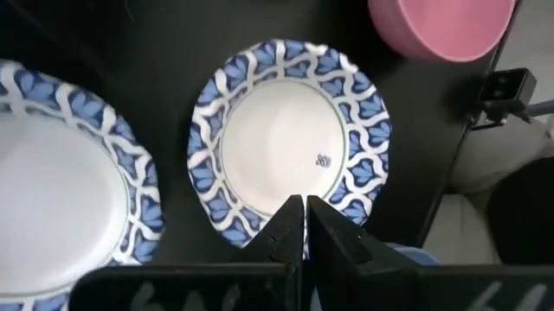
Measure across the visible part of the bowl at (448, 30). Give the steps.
Actual size ≈ 12.4 cm
Opposite edges: (377, 31), (504, 31)
Apparent size = 504 - 377 = 127 px
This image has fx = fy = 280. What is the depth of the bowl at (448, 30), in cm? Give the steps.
Depth = focal length · actual size / apparent size = 280 · 12.4 / 127 = 27.3 cm
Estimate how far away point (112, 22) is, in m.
0.211
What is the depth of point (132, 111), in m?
0.222
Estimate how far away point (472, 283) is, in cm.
3.6
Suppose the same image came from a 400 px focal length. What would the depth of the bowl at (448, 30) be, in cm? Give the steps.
Depth = focal length · actual size / apparent size = 400 · 12.4 / 127 = 39.1 cm
